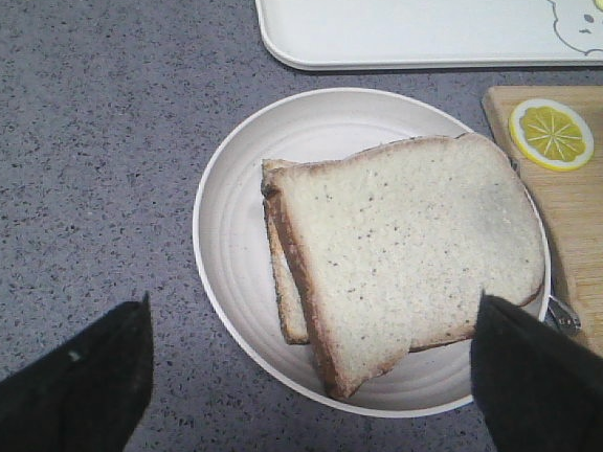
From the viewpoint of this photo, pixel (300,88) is 0.36 metres away.
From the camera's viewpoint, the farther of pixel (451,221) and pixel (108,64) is pixel (108,64).
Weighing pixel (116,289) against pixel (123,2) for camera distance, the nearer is pixel (116,289).
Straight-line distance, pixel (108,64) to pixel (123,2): 0.06 metres.
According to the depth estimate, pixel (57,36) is 0.35 metres from the camera.
